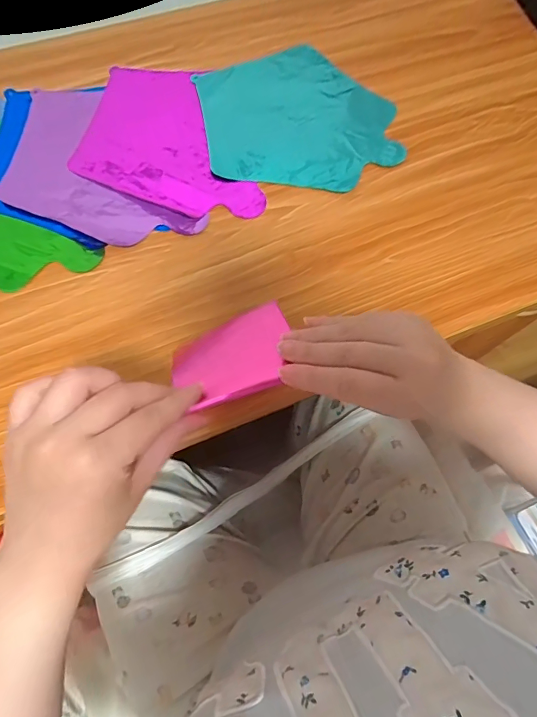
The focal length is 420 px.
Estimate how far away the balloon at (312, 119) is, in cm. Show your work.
Edge pixels: (202, 113), (396, 113)
Real span ≈ 23.3 cm
Apparent span = 396 − 202 = 194 px
Distance from the camera = focal length × real span ÷ apparent span = 420 × 23.3 ÷ 194 = 50.4 cm
